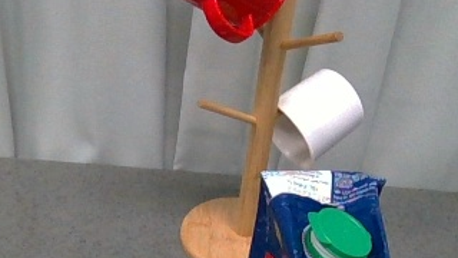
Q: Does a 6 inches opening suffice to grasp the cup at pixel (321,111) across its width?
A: yes
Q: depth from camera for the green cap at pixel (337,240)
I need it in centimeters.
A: 27.2 centimeters from the camera.
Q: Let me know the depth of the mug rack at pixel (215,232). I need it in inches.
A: 23.2 inches or so.
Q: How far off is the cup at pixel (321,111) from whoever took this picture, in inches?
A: The cup at pixel (321,111) sits about 19.9 inches away.
